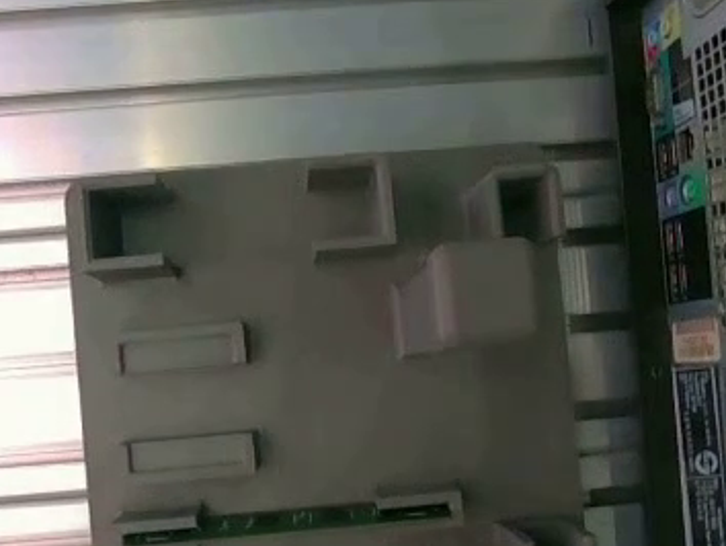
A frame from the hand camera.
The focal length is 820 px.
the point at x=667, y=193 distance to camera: 35.8 centimeters.
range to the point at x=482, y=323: 22.5 centimeters.
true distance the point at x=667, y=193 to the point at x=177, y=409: 23.0 centimeters.
